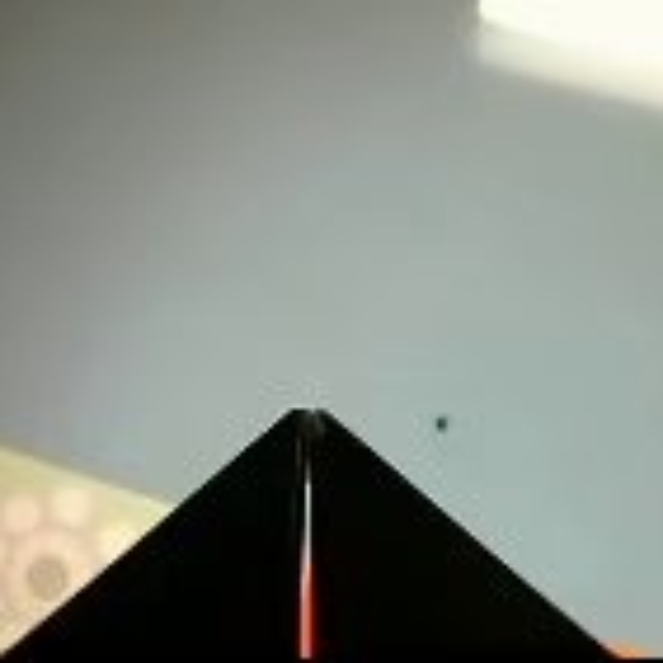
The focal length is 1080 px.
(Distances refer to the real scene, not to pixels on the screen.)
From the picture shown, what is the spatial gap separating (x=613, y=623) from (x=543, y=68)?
0.185 m

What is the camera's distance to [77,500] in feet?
1.230

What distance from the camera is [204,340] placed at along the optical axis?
1.227 ft

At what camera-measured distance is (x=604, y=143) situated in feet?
1.193

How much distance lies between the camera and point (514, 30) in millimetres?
371

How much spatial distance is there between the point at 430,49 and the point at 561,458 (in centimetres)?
14.7

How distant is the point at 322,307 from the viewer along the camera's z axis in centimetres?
37.0

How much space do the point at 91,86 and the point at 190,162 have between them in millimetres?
48

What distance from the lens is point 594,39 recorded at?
0.368 m

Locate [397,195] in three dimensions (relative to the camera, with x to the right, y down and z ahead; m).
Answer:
(0.023, -0.047, 0.370)

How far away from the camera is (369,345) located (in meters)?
0.367

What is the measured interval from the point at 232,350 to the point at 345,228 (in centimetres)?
5.8

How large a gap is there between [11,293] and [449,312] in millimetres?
156

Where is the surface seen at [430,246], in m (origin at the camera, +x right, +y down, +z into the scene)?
(0.033, -0.029, 0.367)

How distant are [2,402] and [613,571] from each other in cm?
21.6

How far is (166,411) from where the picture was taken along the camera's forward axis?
374 mm

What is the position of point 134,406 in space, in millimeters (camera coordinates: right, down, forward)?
(-69, 26, 375)

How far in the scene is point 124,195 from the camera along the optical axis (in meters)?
0.383
